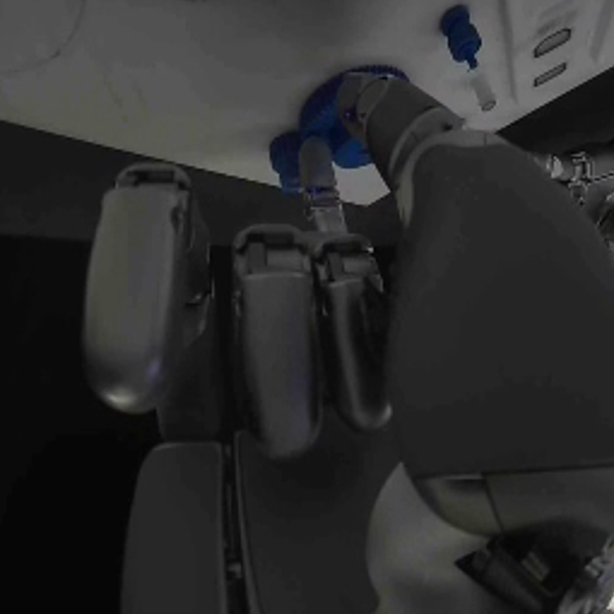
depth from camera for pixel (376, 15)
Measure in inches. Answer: Somewhere near 3.9 inches.
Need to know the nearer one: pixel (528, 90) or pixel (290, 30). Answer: I'd say pixel (290, 30).
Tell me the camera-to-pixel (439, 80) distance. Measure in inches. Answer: About 5.8 inches from the camera.
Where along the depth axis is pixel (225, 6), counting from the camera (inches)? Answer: I'd estimate 3.3 inches.
